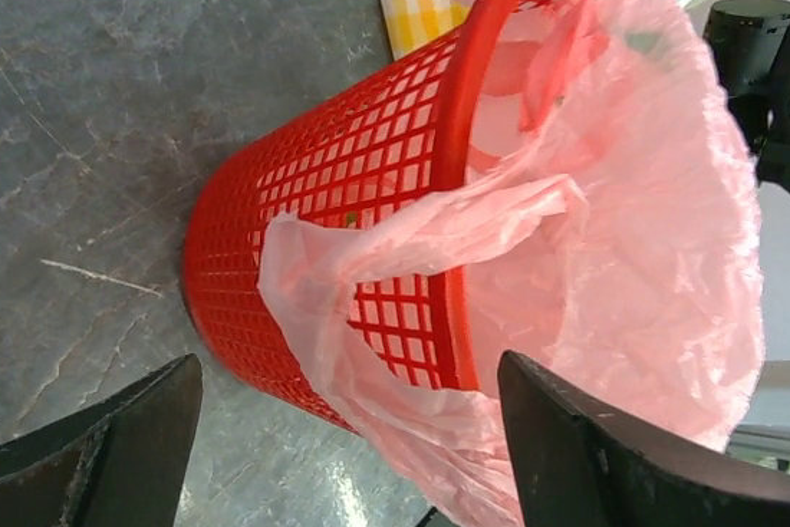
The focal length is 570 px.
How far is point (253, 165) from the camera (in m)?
0.292
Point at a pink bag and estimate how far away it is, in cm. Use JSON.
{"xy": [599, 227], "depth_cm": 19.0}
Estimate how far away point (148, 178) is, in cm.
32.3
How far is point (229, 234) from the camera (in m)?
0.286
